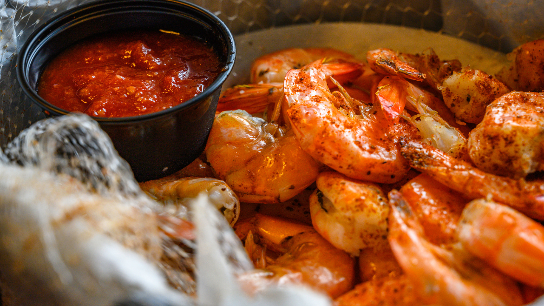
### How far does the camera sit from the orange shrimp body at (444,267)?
~13.1 centimeters

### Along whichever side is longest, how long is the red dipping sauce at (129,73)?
~5.8 centimeters

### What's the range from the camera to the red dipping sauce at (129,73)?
~17.0 centimeters

